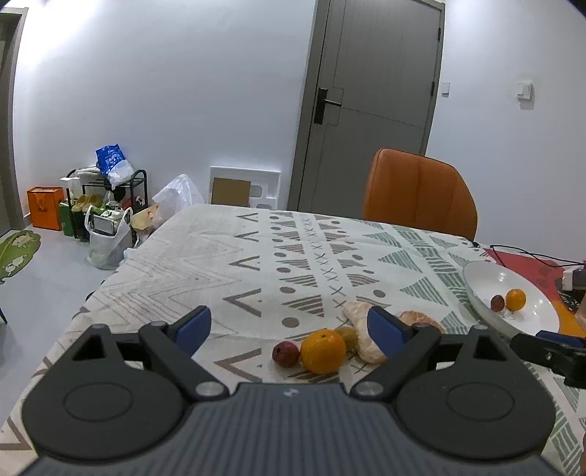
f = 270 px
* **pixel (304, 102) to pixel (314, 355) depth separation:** 127.9 cm
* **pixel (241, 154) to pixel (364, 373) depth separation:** 139.7 cm
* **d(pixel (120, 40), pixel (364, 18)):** 161.9 cm
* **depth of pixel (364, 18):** 122.5 cm
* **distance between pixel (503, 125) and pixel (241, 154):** 149.8 cm
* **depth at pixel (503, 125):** 89.3 cm
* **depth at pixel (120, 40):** 117.6 cm
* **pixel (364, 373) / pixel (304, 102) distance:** 160.0 cm
